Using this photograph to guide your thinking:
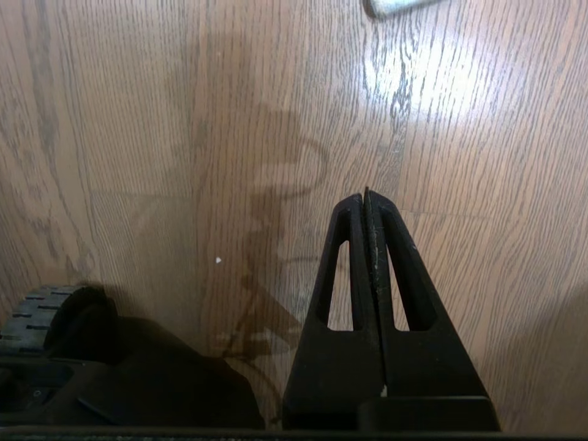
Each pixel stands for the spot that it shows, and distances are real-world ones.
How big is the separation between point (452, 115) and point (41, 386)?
1.636 feet

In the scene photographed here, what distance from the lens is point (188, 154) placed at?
486mm

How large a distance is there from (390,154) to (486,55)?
0.494 ft

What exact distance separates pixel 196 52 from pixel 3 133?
0.258m

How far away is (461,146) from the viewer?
45.1 centimetres

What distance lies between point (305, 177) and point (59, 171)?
0.304m

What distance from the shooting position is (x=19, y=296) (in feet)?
1.896

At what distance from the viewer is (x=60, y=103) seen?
48.0cm

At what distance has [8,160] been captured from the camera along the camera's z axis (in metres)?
0.509

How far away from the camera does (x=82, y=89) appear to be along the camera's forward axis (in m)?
0.472

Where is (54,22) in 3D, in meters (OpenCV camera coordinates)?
(-0.262, -0.217, 0.450)

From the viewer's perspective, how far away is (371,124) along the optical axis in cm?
45.3

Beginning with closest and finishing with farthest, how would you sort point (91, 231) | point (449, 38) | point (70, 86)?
point (449, 38)
point (70, 86)
point (91, 231)

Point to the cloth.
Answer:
(395, 6)

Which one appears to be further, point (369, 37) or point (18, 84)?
point (18, 84)

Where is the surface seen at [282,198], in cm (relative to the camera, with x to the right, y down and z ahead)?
(-1.5, -2.9, 49.3)

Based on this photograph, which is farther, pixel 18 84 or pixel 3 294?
pixel 3 294

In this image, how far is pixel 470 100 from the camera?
1.425 feet
